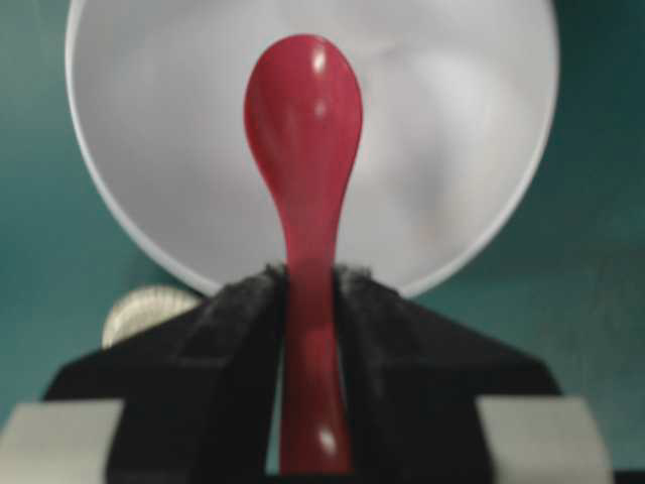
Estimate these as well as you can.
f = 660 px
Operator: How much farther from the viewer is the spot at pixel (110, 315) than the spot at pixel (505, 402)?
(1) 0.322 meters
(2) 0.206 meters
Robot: (2) 0.206 meters
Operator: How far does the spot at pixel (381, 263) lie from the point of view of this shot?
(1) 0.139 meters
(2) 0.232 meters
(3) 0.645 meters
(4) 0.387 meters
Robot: (2) 0.232 meters
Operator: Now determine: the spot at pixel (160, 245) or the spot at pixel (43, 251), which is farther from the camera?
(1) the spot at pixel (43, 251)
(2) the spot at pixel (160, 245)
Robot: (1) the spot at pixel (43, 251)
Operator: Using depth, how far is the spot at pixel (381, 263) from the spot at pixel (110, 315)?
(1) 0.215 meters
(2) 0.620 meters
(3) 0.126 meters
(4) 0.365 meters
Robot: (3) 0.126 meters
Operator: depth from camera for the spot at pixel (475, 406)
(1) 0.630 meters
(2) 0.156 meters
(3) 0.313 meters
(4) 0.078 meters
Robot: (4) 0.078 meters
